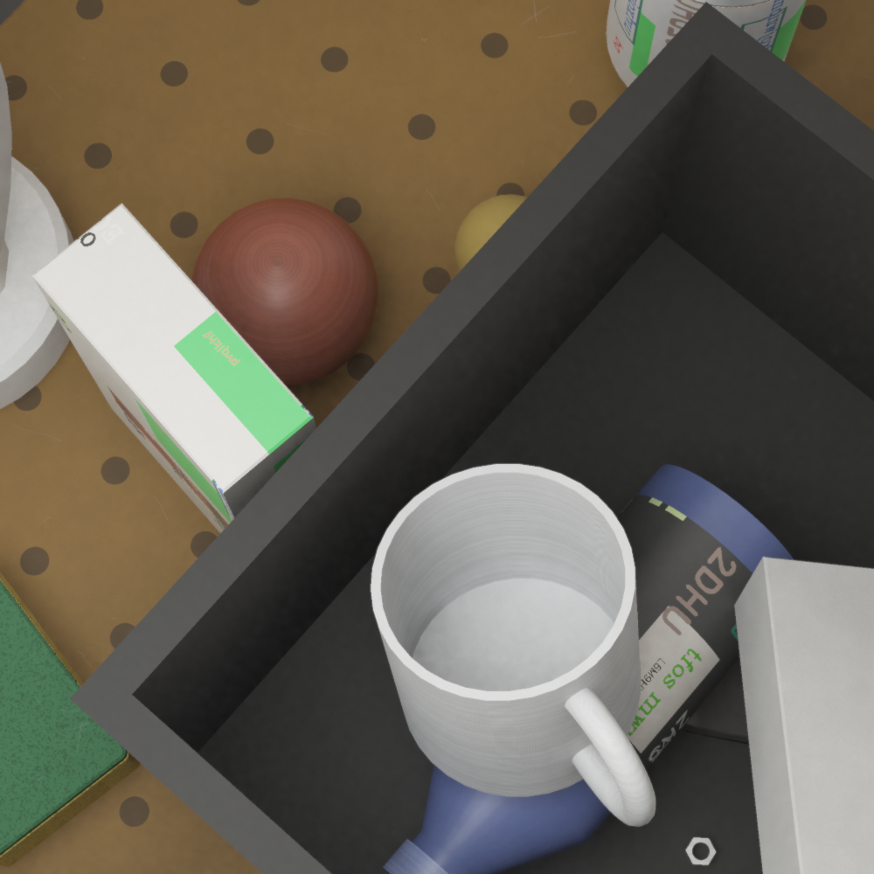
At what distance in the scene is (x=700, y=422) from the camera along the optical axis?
82.0 centimetres

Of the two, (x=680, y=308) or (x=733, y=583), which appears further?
(x=680, y=308)

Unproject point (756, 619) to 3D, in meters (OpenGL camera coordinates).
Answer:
(0.107, -0.061, -0.708)

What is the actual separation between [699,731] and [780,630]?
104 mm

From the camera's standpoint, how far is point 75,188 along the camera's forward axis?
85.0 centimetres

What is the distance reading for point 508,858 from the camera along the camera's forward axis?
0.727 m

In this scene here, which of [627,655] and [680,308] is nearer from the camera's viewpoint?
[627,655]

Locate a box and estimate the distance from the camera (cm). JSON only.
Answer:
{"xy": [173, 366], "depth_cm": 66.0}

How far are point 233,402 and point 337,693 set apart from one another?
17.7cm

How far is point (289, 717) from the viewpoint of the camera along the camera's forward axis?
0.793 meters

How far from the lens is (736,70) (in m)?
0.677

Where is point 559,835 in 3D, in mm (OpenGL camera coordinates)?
(42, -137, -723)

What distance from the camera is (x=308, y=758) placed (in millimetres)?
789

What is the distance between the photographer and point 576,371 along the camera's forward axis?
826mm

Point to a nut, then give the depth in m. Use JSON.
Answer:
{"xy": [710, 851], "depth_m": 0.774}

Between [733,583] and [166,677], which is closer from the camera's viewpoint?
[166,677]

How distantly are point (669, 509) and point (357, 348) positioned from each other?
13.8cm

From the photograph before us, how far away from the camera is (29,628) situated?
0.766 meters

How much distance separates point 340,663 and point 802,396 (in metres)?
0.208
